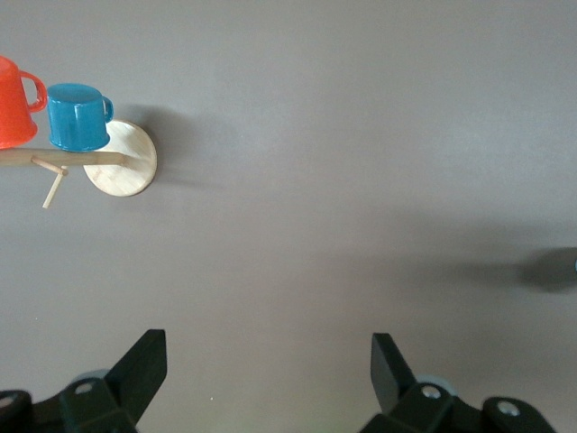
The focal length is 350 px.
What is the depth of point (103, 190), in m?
0.609
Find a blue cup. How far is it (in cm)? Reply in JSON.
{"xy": [81, 113], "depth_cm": 44.4}
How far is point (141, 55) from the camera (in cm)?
57.9
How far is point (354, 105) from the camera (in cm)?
57.0
